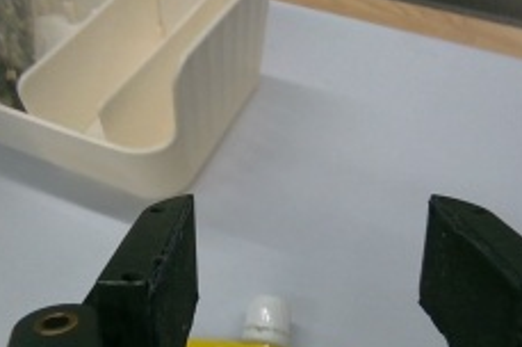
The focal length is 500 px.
The span of the cap from edge to edge is 2 cm.
Comparing the cap with the bin, the object at greater depth is the bin.
